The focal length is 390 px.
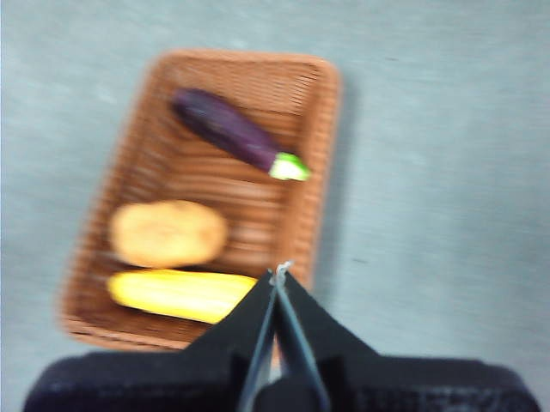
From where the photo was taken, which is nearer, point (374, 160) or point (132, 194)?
point (132, 194)

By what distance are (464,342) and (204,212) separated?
247mm

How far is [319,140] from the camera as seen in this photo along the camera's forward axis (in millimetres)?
342

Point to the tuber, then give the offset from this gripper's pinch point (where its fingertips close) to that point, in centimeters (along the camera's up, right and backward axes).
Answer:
(168, 233), offset (0.3, -9.2, -18.0)

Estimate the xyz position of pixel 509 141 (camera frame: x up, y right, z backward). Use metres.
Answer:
(0.065, 0.233, -0.399)

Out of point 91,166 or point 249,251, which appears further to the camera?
point 91,166

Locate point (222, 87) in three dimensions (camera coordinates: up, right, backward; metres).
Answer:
(0.126, -0.064, -0.415)

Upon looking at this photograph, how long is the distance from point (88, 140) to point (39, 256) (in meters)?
0.136

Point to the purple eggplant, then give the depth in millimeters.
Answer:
(228, 129), 371 millimeters

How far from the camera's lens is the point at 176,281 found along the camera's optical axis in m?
0.319

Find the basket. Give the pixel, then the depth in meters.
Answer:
(147, 164), 0.380 meters

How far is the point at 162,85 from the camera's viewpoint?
1.300ft

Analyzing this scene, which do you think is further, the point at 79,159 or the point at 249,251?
the point at 79,159

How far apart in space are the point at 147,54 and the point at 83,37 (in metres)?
0.094

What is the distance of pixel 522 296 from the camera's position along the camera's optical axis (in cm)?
34.2

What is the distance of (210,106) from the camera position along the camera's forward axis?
1.256ft

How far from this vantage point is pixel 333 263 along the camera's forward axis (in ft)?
1.199

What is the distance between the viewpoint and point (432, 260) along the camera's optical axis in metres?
0.360

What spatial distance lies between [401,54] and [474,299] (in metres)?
0.283

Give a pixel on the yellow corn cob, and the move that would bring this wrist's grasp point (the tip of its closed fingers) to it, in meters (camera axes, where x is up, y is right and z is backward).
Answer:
(181, 294), offset (-0.047, -0.081, -0.180)

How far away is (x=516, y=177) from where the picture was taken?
1.260ft
